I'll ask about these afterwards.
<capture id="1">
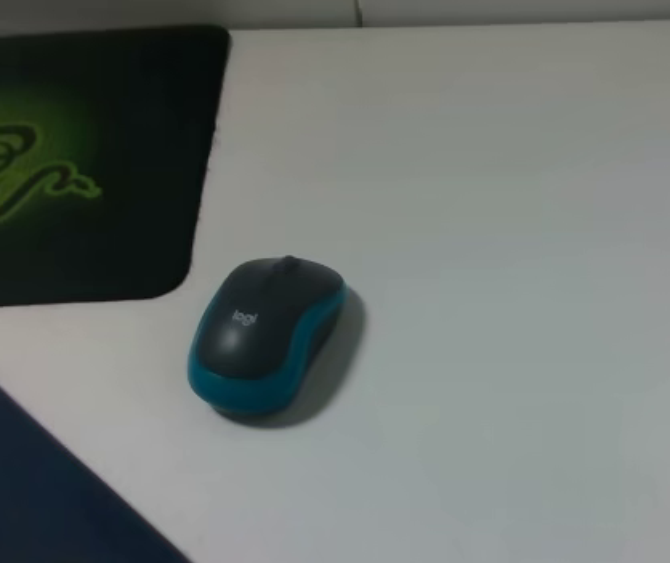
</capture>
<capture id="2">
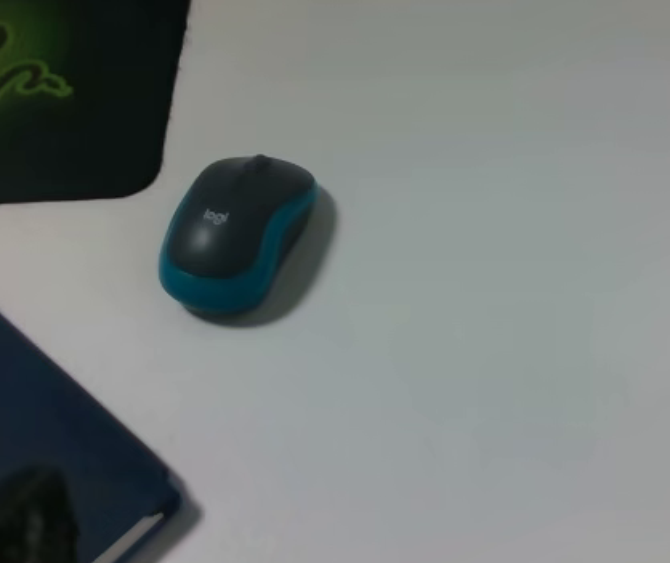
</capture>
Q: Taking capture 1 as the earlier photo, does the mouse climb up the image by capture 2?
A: yes
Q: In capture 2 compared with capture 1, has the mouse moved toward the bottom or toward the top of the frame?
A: toward the top
